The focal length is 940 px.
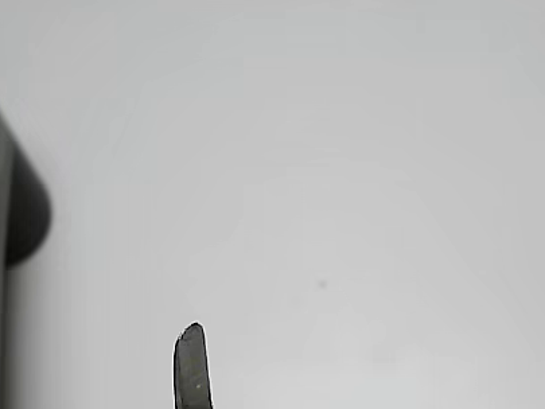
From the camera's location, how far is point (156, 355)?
0.30 metres

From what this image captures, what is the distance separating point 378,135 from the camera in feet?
1.10

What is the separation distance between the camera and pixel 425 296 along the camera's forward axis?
0.991 ft

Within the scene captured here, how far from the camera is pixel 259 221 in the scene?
0.32 metres

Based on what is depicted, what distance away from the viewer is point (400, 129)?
33.5 cm

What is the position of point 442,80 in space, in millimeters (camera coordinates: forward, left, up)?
(344, -63, 48)

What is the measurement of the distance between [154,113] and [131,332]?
9.0cm

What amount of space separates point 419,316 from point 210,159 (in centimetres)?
9.7

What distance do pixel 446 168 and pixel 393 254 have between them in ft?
0.13

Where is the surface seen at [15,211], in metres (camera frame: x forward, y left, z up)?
(0.309, 0.089, -0.001)

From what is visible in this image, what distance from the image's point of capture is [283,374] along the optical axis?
11.61 inches

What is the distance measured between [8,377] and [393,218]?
145mm

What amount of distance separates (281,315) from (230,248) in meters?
0.03

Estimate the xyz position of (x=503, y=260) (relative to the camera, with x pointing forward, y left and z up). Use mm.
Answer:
(305, -77, -18)

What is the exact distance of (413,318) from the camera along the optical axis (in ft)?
0.98

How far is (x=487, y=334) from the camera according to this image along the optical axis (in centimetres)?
29.2

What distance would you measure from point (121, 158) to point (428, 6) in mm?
136

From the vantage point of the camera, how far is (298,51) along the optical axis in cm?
35.9
